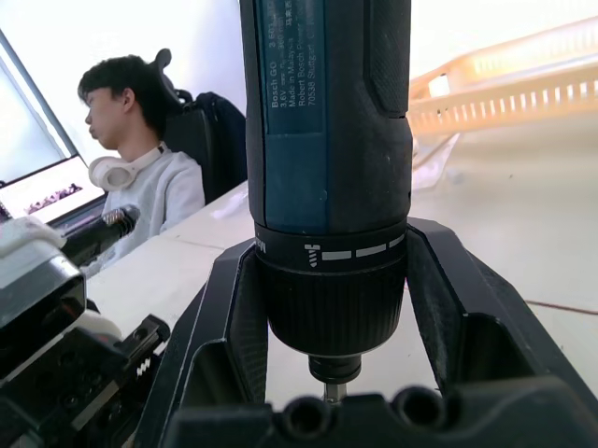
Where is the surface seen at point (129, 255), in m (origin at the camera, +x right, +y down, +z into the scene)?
(-0.260, 0.046, 0.551)

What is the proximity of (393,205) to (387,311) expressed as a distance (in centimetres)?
2.7

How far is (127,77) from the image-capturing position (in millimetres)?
963

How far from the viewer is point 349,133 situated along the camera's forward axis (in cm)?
7.0

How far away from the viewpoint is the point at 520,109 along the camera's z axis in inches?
13.64

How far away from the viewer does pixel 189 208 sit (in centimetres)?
88.0

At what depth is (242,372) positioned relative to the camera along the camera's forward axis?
0.208 ft

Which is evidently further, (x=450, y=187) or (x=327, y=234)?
(x=450, y=187)

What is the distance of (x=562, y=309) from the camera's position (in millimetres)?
209

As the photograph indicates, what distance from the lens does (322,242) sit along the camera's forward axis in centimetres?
7.5

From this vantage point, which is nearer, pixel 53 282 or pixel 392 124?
pixel 392 124

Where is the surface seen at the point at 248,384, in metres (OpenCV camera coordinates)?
(-0.009, 0.028, 0.065)

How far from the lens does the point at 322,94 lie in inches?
2.67

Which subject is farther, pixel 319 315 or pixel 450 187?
pixel 450 187

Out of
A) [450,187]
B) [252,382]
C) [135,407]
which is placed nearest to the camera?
[252,382]

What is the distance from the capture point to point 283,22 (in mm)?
66

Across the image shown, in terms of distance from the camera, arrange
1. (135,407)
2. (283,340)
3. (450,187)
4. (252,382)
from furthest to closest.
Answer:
(450,187)
(135,407)
(283,340)
(252,382)

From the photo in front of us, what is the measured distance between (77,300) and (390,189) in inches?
3.80

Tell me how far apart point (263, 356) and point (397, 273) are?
0.036 m

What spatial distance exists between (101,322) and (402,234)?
142 mm

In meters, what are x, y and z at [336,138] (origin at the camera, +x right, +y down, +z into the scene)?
(0.007, -0.017, 0.070)
